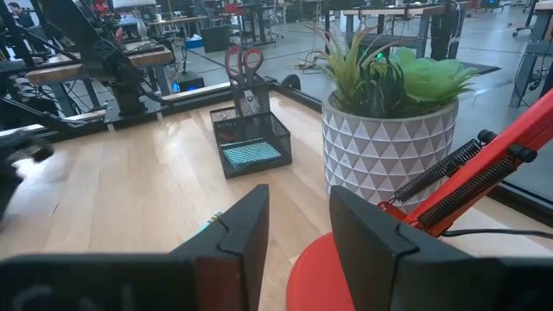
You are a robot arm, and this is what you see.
### What's the range from the camera to the light-blue notepad located at (251, 155)?
[a] 74 cm
[b] 25 cm
[c] 43 cm
c

### Tell me if the surface at (193, 218) is beyond 17 cm from the camera.
[a] Yes
[b] No
a

### What's the z-distance of the surface at (155, 152) from the camera?
[a] 17 cm
[b] 50 cm
[c] 24 cm
[d] 35 cm
b

